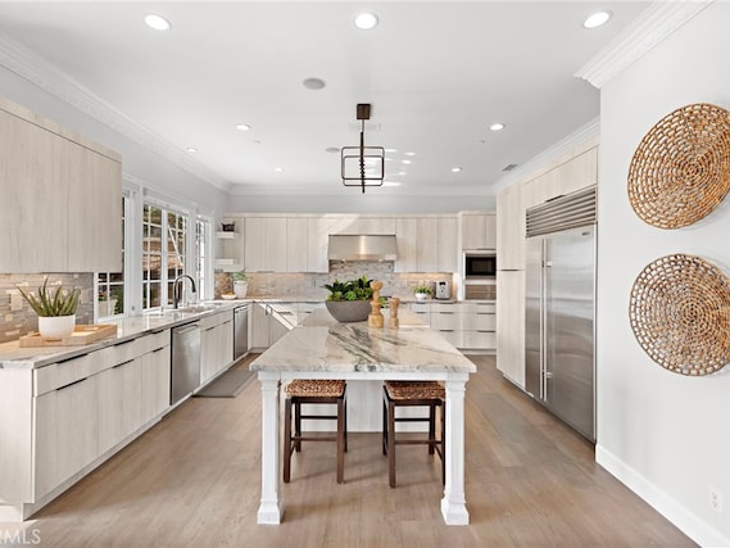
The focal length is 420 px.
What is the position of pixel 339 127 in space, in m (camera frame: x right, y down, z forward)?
(-0.26, -1.47, 4.19)

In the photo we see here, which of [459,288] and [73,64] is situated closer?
[73,64]

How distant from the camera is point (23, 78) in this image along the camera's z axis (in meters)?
2.80

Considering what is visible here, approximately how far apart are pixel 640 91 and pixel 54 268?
381cm

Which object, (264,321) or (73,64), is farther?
(264,321)

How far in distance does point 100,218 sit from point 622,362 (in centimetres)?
379

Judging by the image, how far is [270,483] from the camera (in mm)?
2230

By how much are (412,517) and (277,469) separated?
779 mm

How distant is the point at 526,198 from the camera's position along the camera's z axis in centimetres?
447

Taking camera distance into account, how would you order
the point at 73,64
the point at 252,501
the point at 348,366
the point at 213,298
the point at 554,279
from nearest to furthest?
1. the point at 348,366
2. the point at 252,501
3. the point at 73,64
4. the point at 554,279
5. the point at 213,298

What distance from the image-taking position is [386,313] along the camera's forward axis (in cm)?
438

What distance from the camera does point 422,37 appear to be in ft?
8.54

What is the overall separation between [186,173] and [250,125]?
176cm

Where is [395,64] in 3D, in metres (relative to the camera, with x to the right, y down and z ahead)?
(0.22, -1.47, 2.95)

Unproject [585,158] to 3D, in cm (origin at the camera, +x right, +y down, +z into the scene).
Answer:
(172, -90, 329)

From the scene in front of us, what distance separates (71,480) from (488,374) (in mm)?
4523

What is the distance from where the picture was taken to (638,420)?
2550 millimetres

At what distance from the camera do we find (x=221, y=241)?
6.74 m

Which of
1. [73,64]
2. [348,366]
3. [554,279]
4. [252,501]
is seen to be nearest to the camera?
[348,366]

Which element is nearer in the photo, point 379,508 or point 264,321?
point 379,508

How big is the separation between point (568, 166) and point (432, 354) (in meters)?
2.30

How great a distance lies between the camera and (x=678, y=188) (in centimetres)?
215

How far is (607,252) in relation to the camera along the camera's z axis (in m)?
2.87
